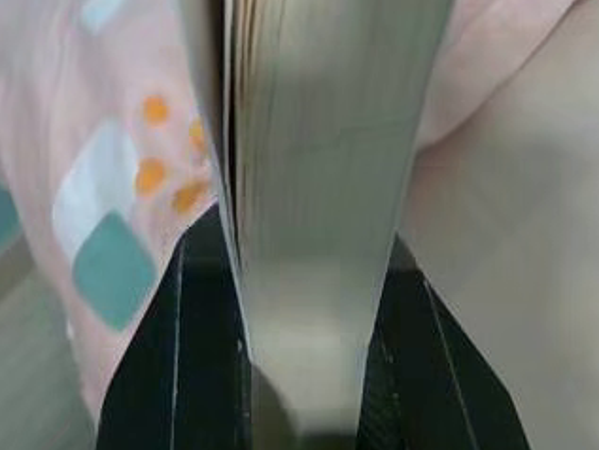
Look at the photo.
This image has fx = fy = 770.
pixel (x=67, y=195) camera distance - 13 in
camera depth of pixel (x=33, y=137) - 14 in
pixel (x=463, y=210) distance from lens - 14 in
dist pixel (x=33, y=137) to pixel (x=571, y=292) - 9 in
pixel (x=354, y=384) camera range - 3 in
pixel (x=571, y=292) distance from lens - 13 in
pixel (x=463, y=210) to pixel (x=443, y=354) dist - 11 in
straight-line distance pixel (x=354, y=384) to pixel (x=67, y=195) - 11 in
